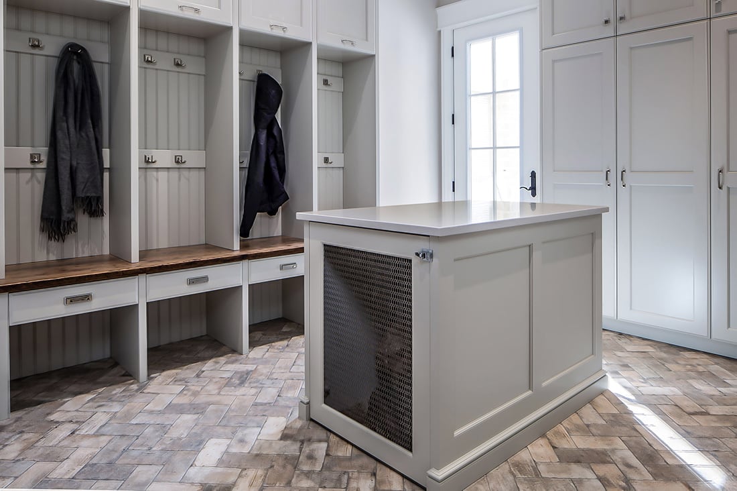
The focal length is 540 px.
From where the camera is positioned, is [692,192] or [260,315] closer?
[692,192]

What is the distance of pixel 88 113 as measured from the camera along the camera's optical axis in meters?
2.84

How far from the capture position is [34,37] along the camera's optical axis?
2732 mm

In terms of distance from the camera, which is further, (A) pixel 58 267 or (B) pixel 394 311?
(A) pixel 58 267

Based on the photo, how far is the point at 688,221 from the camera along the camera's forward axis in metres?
3.07

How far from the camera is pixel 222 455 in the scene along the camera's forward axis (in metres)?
2.03

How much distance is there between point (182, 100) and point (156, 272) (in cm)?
118

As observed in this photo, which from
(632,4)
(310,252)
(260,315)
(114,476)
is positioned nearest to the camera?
(114,476)

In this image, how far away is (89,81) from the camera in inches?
113

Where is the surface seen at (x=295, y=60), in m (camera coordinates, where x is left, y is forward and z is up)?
(0.50, 3.67, 1.25)

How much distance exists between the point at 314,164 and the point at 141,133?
1.06 meters

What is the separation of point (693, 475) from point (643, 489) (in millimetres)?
226

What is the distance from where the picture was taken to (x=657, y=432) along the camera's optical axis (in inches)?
85.9

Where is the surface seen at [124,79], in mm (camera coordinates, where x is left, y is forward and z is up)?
(1249, 2785, 850)

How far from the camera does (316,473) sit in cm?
190

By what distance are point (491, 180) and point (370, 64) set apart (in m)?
1.26

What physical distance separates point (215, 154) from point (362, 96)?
126 centimetres

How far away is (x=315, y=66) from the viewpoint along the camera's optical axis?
3.54m

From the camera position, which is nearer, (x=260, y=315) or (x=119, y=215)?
(x=119, y=215)

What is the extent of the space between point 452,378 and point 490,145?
2772mm

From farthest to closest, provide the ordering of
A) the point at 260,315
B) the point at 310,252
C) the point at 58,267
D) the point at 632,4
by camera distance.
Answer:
the point at 260,315 → the point at 632,4 → the point at 58,267 → the point at 310,252

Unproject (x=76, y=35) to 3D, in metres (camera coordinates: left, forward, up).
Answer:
(1.55, 2.88, 1.11)

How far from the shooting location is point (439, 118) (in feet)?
14.6
